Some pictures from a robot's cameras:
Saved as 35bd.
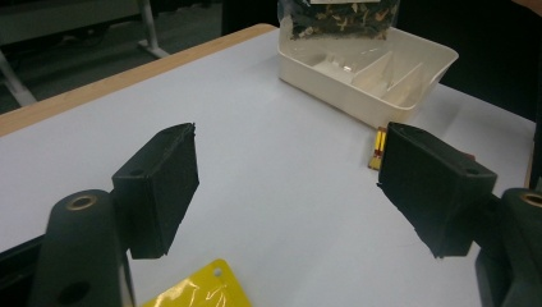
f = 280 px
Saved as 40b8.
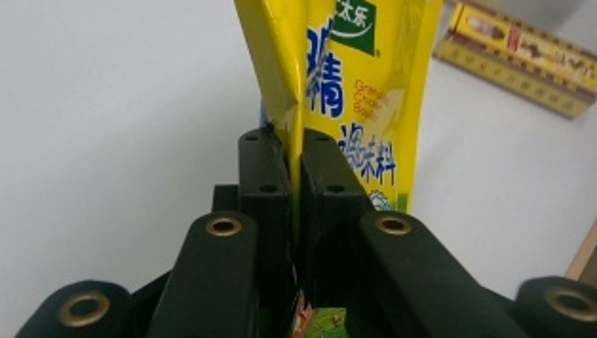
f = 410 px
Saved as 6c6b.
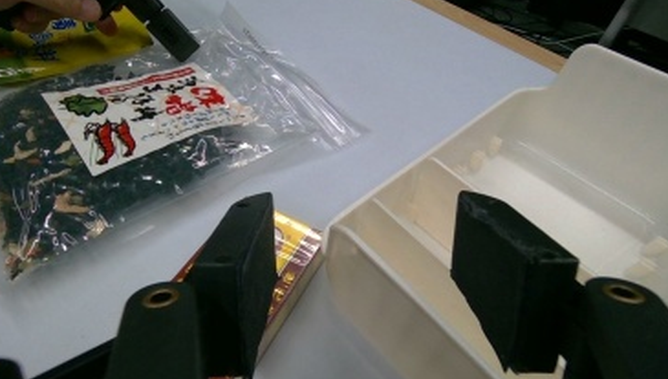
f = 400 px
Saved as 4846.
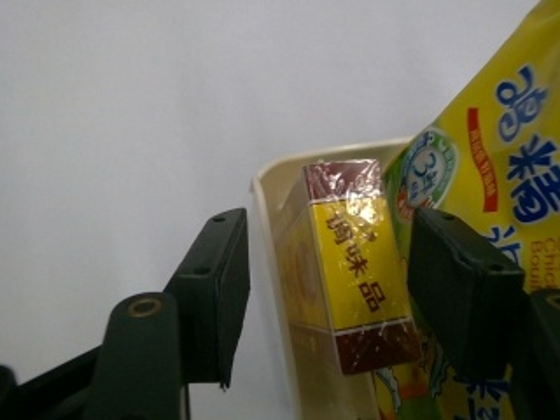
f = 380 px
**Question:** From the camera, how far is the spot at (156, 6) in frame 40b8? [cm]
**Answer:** Looks like 31.3 centimetres.

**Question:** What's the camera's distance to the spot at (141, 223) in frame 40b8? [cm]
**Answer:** That's 21.9 centimetres.

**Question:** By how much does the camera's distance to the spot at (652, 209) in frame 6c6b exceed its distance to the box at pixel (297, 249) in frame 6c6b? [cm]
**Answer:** Around 5.3 centimetres, I think.

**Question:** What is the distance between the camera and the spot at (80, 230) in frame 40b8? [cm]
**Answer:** Maybe 20.8 centimetres.

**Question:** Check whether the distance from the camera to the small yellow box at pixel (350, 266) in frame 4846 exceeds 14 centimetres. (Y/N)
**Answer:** N

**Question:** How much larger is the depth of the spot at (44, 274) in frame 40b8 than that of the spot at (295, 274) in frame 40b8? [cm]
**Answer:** 9.8 centimetres behind.

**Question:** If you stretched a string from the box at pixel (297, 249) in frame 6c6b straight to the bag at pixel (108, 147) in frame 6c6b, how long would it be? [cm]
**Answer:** About 14.8 centimetres apart.

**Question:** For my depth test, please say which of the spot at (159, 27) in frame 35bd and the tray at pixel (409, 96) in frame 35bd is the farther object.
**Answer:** The spot at (159, 27) in frame 35bd is further.

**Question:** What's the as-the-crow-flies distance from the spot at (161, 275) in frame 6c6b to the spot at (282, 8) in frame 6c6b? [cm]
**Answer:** My estimate is 33.7 centimetres.

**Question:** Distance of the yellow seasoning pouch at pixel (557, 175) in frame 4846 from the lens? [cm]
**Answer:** About 8.0 centimetres.

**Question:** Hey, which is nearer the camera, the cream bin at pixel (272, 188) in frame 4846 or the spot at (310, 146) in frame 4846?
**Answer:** I'd say the cream bin at pixel (272, 188) in frame 4846.

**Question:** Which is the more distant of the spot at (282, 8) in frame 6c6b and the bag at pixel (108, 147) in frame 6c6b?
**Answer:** the spot at (282, 8) in frame 6c6b

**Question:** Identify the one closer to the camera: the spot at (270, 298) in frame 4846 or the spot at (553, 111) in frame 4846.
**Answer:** The spot at (553, 111) in frame 4846 is closest.

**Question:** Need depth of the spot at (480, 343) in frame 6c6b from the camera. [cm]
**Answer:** About 18.5 centimetres from the camera.

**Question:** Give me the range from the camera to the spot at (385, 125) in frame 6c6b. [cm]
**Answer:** It's about 33.5 centimetres away.

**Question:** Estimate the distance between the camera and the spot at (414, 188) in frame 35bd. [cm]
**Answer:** Its depth is about 9.1 centimetres.

